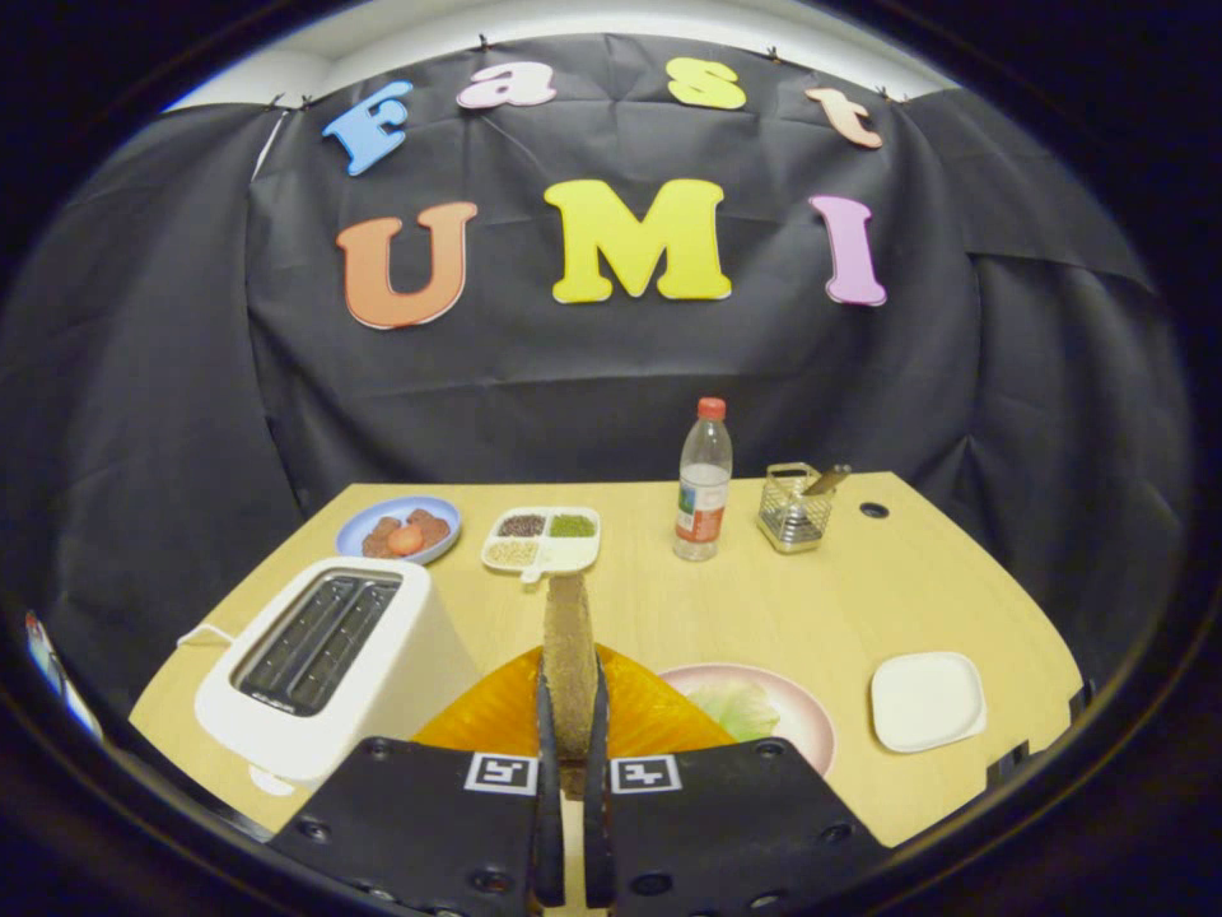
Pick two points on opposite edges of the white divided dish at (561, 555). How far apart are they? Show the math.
Physical span ≈ 16.1 cm
Opposite edges: (483, 545), (598, 545)
Span in the image = 598 - 483 = 115 px
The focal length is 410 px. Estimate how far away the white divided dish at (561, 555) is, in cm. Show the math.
Distance from the camera = focal length × physical span / span in the image = 410 × 16.1 / 115 = 57.4 cm
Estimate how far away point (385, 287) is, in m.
0.712
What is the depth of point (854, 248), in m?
0.619
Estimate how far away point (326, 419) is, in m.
0.826
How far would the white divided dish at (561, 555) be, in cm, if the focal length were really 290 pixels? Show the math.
Distance from the camera = focal length × physical span / span in the image = 290 × 16.1 / 115 = 40.6 cm
